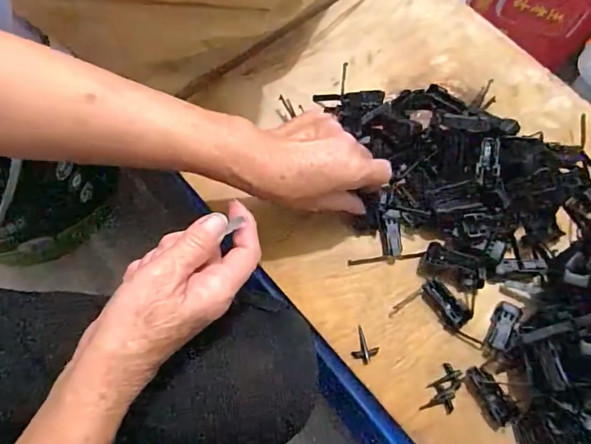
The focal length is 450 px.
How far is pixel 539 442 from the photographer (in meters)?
0.363

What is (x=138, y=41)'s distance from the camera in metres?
0.459

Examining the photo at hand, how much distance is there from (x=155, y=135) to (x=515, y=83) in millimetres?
400

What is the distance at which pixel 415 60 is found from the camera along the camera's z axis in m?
0.506

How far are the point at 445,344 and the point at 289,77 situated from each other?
1.050 ft

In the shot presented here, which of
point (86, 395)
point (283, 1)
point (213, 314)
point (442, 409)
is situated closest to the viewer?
point (86, 395)

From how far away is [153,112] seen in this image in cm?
31.0

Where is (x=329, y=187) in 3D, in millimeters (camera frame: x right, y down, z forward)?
(27, -27, 355)

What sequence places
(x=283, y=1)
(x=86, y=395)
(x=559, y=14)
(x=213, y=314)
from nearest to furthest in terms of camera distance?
(x=86, y=395) < (x=213, y=314) < (x=283, y=1) < (x=559, y=14)

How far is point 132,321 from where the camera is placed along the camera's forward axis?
0.814 feet

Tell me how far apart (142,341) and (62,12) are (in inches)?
13.54

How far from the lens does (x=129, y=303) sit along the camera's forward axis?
252 mm

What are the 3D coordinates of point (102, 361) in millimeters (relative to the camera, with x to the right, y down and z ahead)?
(-104, 75, 241)

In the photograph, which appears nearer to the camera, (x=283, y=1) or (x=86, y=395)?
(x=86, y=395)

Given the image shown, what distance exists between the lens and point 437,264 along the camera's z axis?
1.367ft

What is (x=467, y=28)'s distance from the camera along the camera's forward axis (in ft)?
1.725

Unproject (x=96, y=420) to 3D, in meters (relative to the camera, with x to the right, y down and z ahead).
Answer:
(-0.106, 0.106, 0.240)

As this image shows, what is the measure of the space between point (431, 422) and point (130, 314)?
27.1 centimetres

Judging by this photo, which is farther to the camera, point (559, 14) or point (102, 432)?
point (559, 14)

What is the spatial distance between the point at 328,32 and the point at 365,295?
1.016ft

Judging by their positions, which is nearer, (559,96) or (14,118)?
(14,118)

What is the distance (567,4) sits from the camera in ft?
2.358

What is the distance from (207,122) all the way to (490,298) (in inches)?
11.66
